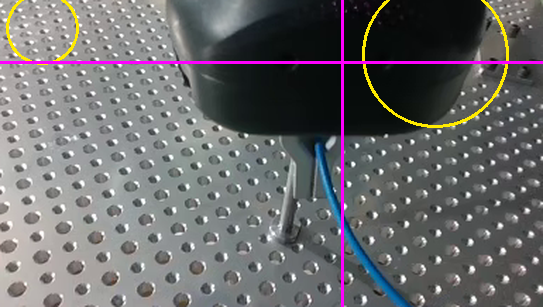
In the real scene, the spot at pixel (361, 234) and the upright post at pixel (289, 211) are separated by 5.3 centimetres, point to point.
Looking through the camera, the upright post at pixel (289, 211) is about 23.9 centimetres away.
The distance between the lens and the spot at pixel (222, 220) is 25.9 centimetres.
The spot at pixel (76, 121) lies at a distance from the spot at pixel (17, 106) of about 4.4 centimetres.
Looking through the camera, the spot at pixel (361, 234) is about 26.1 centimetres away.
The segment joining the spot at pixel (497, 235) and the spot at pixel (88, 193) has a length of 25.7 centimetres.
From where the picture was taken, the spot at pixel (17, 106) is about 31.0 centimetres away.
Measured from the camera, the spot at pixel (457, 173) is 30.4 centimetres away.
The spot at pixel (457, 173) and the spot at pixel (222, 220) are 17.1 centimetres apart.
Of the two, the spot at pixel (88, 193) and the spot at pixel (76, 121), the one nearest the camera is the spot at pixel (88, 193).
